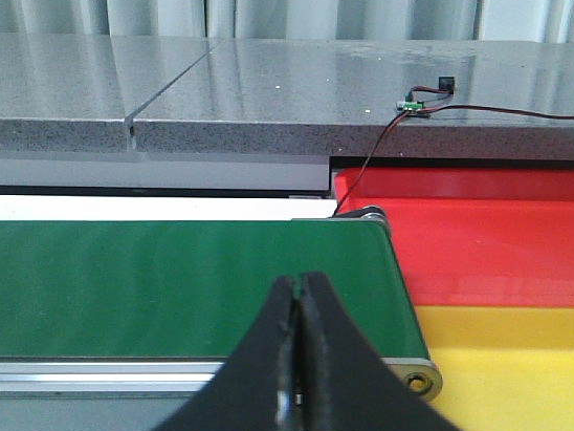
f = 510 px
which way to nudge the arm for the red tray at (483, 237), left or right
right
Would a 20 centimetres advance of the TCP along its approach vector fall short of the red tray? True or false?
true
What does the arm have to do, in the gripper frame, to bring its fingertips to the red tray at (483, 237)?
right: 18.1 centimetres, down: 17.2 centimetres, forward: 36.8 centimetres
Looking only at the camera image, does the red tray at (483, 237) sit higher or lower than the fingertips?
higher
